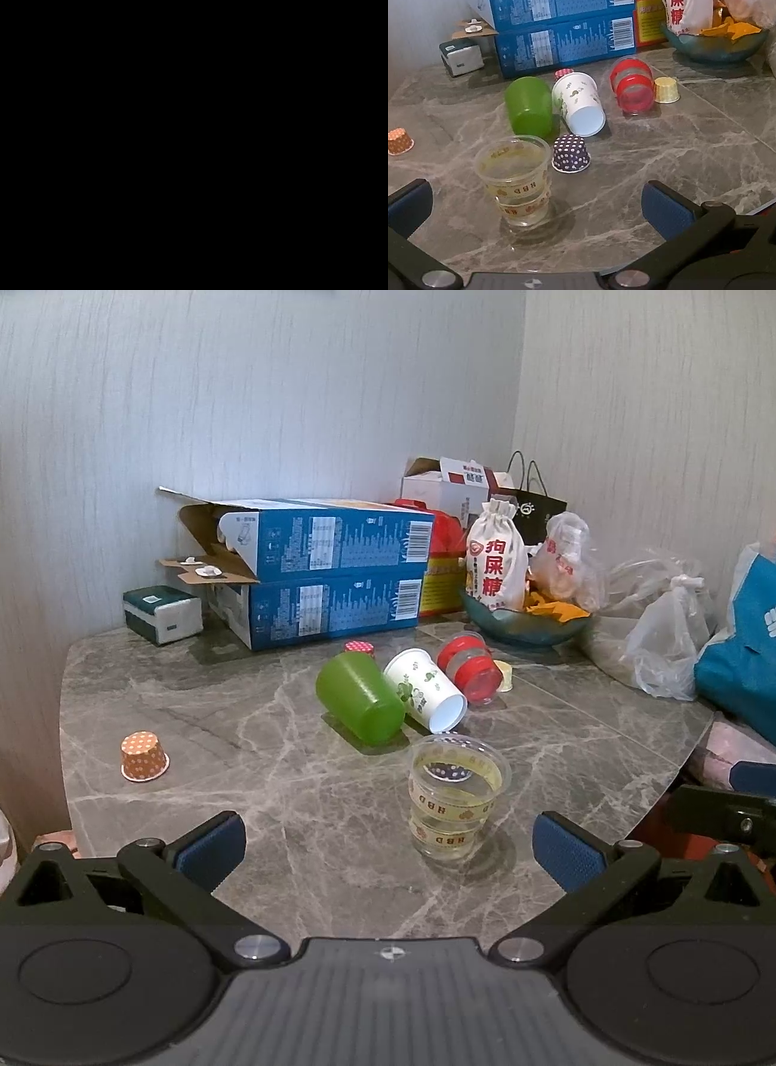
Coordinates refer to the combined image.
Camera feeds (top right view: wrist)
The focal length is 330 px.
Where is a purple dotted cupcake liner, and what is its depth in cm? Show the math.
Position in the image: (571, 154)
Endpoints: (571, 133), (571, 173)
Span in pixels = 173 - 133 = 40 px
Actual span ~ 5.0 cm
Depth = focal length * actual span / span in pixels = 330 * 5.0 / 40 = 41.2 cm
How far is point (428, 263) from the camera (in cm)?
6.1
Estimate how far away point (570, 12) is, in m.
0.670
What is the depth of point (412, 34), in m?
0.875
